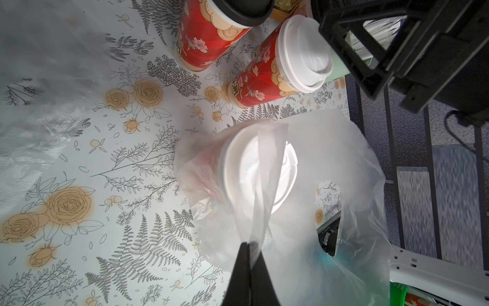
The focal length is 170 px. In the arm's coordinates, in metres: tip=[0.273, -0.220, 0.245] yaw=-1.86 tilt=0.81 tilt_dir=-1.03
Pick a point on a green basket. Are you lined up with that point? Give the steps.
Green basket: at (398, 288)
Spot straight below the gripper: (166, 196)
Gap right in the image ≈ 0.393 m
Gap up in the image ≈ -0.177 m
Image right, in the arm's axes = (cos(yaw), sin(yaw)) = (cos(-1.86), sin(-1.86)) = (-0.285, -0.958)
Image up, in the arm's axes = (-sin(yaw), cos(yaw)) = (0.958, -0.285)
Move = gap right × image right + gap up × image up = 0.393 × (-0.285, -0.958) + (-0.177) × (0.958, -0.285) = (-0.282, -0.326) m
Goal = tip + move = (0.273, -0.220) + (-0.282, -0.326) = (-0.009, -0.546) m
Distance to move = √((-0.282)² + (-0.326)²) = 0.431 m
Lined up (within 0.02 m)? 0.431 ≥ 0.02, so no
